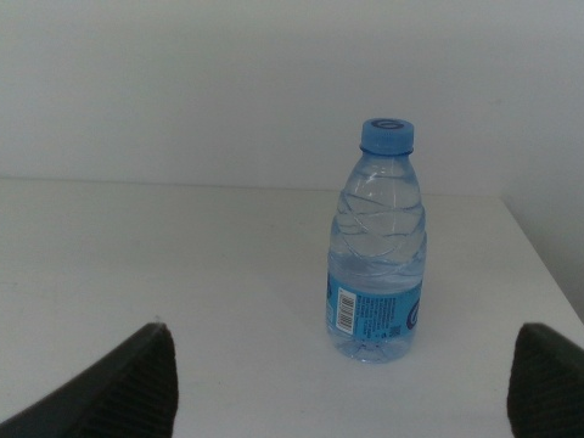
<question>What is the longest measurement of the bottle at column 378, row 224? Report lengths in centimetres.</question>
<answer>16.4cm end to end.</answer>
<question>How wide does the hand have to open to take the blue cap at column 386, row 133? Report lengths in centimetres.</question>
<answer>Around 3.0cm across.</answer>
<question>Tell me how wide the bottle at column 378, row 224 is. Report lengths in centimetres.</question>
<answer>I'd say 6.1cm.</answer>
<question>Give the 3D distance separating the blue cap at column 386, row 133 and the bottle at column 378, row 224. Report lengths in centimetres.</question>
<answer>roughly 5.7cm</answer>
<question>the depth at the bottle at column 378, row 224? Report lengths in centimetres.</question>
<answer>That's 34.4cm.</answer>
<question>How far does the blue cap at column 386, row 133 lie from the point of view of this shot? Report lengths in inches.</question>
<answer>About 12.8in from the camera.</answer>
